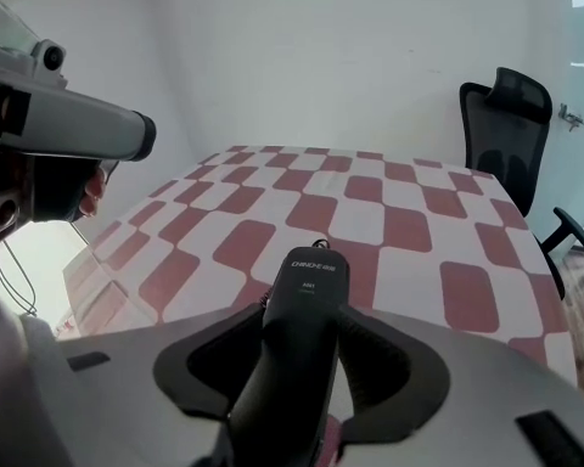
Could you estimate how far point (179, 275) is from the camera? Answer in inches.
8.5 in

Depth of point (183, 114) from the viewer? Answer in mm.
1127 mm

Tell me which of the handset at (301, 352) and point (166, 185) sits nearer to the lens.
The handset at (301, 352)

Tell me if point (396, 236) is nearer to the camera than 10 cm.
No

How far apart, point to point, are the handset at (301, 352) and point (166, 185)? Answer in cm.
51.1 cm

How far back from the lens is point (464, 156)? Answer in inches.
26.5 in

